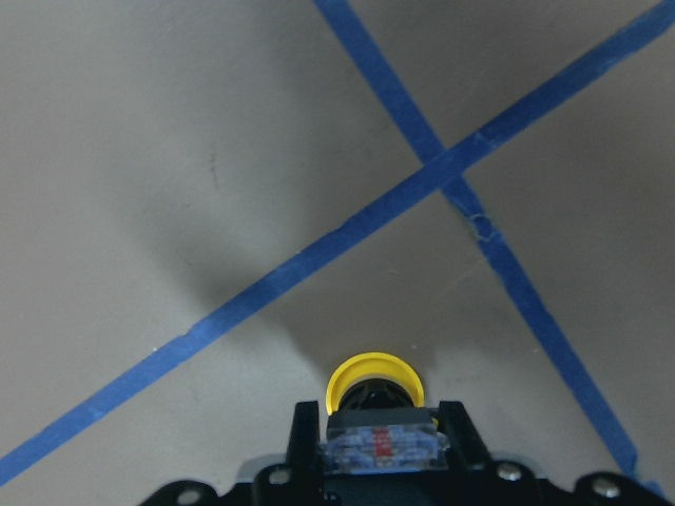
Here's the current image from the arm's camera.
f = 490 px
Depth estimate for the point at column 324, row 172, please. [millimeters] About 185 millimeters.
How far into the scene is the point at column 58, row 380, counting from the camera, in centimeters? Approximately 19.9 centimeters.
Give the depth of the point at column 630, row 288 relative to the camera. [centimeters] About 19.3 centimeters from the camera.
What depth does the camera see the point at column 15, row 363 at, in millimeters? Roughly 198 millimeters.
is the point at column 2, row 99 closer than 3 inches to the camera No
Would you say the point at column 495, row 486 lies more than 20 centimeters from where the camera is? No
